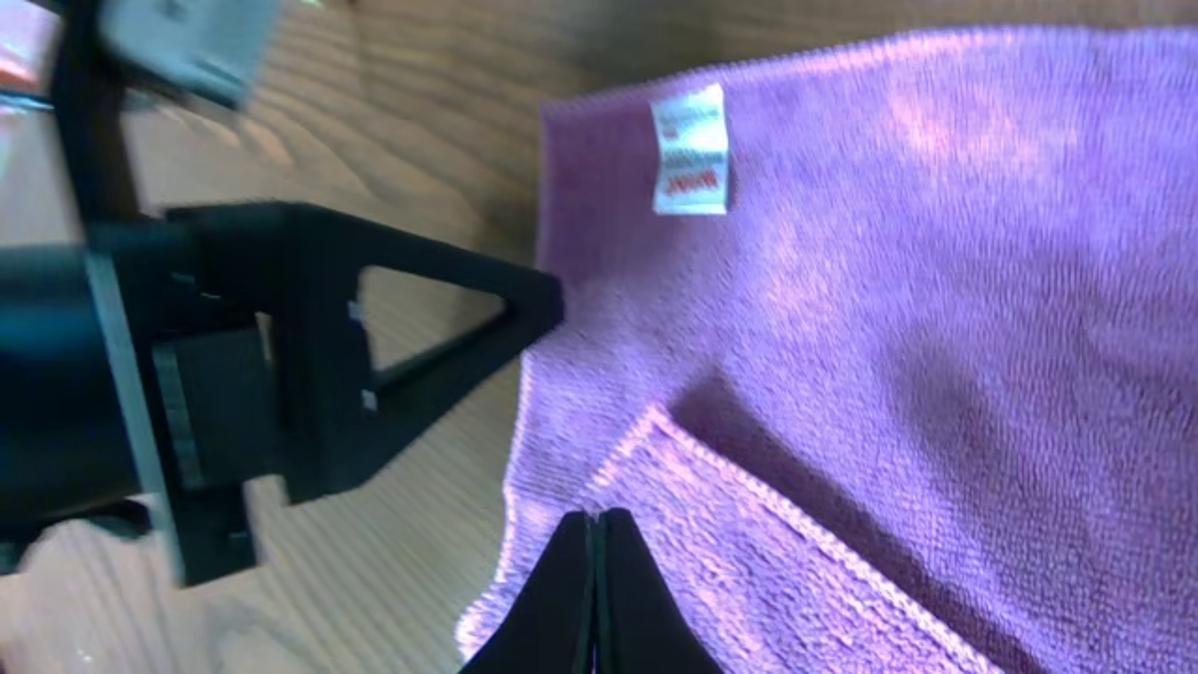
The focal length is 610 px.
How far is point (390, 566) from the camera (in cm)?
22.7
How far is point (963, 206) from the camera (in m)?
0.142
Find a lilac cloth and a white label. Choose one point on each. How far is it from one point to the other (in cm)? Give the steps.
Lilac cloth: at (908, 334), depth ~ 14.4 cm
White label: at (687, 115), depth ~ 18.2 cm
Difference in the image plane ~ 8.1 cm
Depth difference = 18.2 - 14.4 = 3.8 cm
Distance = sqrt(difference in the image plane**2 + depth difference**2) = sqrt(8.1**2 + 3.8**2) = 8.9 cm
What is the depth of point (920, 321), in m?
0.143
